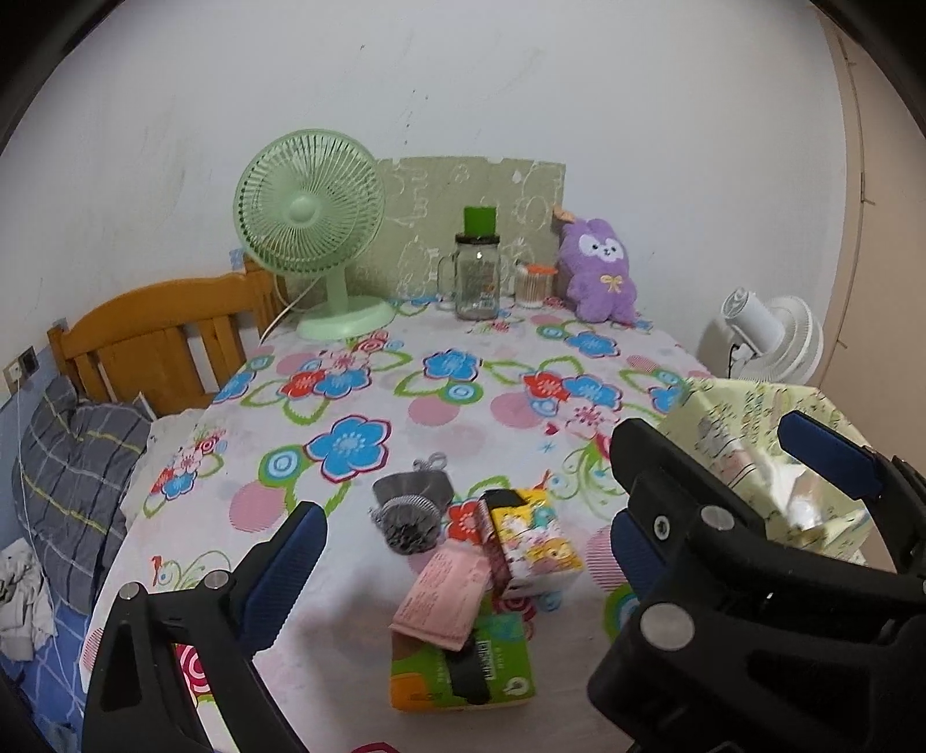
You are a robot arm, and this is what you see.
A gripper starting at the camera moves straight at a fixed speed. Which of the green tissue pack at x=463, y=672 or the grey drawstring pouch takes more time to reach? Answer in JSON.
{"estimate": "the grey drawstring pouch"}
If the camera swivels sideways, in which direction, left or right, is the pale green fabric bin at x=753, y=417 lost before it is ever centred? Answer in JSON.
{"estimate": "left"}
